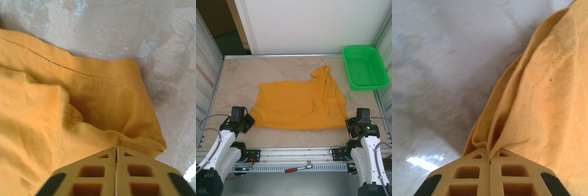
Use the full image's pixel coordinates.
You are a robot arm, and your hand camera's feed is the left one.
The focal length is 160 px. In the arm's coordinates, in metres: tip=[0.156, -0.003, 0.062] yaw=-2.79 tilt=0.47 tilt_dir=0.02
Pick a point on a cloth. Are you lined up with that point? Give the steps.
Cloth: pixel (47, 122)
Spot straight below the gripper: (132, 135)
Offset right in the picture ≈ -0.107 m
Offset up in the picture ≈ -0.022 m, after correcting for the viewing angle (in raw pixels, the point is above the landing spot)
Picture right, in the arm's axes = (cos(yaw), sin(yaw)) = (cos(-2.79), sin(-2.79)) = (-0.939, -0.344)
Picture up, in the arm's axes = (-sin(yaw), cos(yaw)) = (0.344, -0.939)
Move = offset right × picture right + offset up × picture up = -0.107 × (-0.939, -0.344) + (-0.022) × (0.344, -0.939) = (0.093, 0.057) m
Goal = tip + move = (0.156, -0.003) + (0.093, 0.057) = (0.249, 0.054) m
Distance to move = √(0.093² + 0.057²) = 0.109 m
Lined up (within 0.02 m)? 0.109 ≥ 0.02, so no
